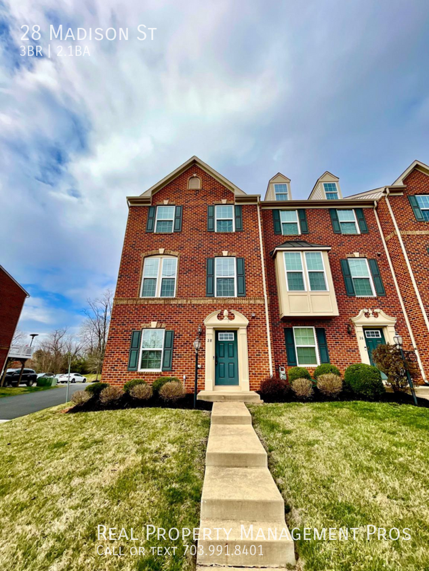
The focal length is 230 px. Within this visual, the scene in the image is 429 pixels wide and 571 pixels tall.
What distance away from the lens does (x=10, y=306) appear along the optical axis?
869 inches

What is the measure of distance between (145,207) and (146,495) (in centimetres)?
1165

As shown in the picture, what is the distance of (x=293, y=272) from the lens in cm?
1091

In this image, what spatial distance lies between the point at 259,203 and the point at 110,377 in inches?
430

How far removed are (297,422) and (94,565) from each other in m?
4.85

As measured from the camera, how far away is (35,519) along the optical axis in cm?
314

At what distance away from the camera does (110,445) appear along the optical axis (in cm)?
503

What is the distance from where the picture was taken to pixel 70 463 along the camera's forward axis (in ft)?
14.6

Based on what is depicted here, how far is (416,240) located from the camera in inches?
442

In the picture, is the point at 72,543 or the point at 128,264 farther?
the point at 128,264

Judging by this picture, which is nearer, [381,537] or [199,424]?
[381,537]

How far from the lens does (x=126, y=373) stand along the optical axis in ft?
31.5

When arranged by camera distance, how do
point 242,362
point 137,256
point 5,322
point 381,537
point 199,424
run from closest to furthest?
point 381,537 → point 199,424 → point 242,362 → point 137,256 → point 5,322

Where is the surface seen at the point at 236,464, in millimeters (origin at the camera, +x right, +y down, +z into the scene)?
(382, 3156, 4129)

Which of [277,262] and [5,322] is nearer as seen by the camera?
[277,262]

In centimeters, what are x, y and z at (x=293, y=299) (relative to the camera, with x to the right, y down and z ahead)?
(355, 62, 1049)

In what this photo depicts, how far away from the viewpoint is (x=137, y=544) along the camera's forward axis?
9.07ft

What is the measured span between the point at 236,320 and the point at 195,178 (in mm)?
8064

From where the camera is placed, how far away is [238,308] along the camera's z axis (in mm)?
10312

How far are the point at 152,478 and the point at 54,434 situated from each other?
12.1ft

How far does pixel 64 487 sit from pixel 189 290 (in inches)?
299

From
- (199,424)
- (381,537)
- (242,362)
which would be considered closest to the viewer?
(381,537)

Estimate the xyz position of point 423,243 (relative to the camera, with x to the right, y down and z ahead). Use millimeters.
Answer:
(9956, -2020, 11188)
